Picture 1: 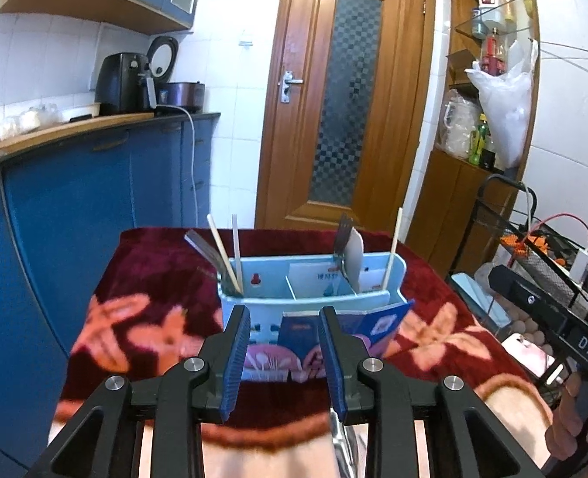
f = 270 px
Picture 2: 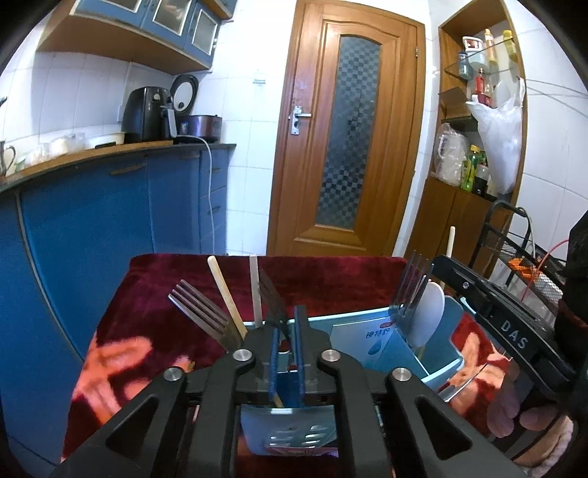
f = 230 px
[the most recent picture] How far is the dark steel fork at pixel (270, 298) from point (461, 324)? 35.8 centimeters
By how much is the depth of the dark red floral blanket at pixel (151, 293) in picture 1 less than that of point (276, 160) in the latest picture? 95.3 centimeters
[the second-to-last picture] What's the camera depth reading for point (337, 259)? 26.5 centimeters
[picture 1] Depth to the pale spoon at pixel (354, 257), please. 23.5 centimeters
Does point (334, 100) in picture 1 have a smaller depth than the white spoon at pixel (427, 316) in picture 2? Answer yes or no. no
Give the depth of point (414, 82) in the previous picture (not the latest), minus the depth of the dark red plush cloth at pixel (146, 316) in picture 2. 94.9 centimeters
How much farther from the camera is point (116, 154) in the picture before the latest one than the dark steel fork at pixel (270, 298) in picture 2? 52.6 centimeters
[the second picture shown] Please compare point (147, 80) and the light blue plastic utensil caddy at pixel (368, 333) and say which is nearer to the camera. the light blue plastic utensil caddy at pixel (368, 333)
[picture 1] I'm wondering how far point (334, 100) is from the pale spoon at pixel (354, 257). 130.0 centimeters
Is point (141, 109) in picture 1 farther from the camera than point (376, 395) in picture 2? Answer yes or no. yes
